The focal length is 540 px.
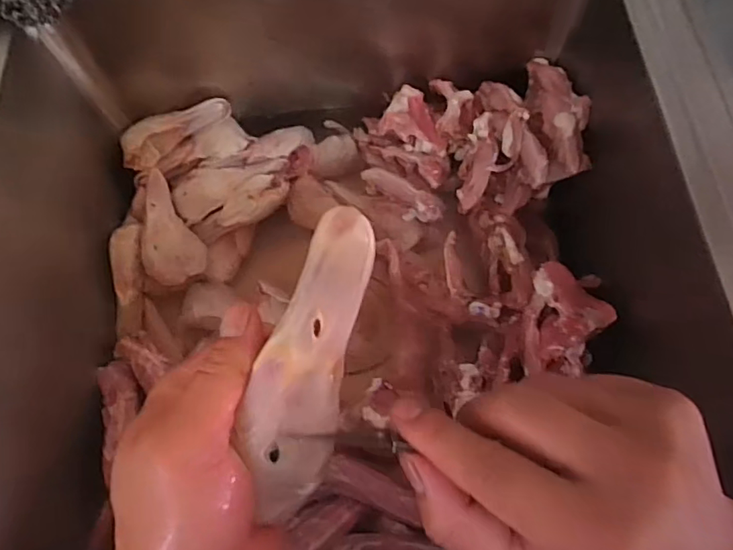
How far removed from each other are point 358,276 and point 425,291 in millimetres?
382

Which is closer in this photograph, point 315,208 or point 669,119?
point 669,119

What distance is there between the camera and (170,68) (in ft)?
2.140

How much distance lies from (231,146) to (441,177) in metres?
0.241

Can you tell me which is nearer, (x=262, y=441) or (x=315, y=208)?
(x=262, y=441)

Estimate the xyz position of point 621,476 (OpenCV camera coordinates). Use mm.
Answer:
(83, 66, 175)

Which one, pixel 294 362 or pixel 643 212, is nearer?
pixel 294 362

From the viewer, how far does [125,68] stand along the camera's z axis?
64.3cm

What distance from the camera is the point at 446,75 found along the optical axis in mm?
615

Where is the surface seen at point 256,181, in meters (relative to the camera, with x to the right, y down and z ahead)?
(-0.120, -0.102, 0.587)

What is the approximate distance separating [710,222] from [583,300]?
0.451 ft

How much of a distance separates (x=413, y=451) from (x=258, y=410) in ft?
0.205

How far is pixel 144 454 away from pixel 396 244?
0.432 m

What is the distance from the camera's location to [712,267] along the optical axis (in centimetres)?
34.7

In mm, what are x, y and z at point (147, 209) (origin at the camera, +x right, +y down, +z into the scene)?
(-235, -70, 578)

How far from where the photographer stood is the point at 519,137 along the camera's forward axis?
0.515 meters

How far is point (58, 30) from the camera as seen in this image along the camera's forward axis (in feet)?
1.701

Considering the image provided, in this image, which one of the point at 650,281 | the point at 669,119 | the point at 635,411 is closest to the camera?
the point at 635,411

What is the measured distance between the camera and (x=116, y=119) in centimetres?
59.2

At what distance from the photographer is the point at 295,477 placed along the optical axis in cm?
22.0

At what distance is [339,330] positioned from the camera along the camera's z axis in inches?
8.38

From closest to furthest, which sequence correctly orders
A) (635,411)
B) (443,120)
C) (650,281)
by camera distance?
(635,411)
(650,281)
(443,120)

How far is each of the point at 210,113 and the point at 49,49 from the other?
163 mm
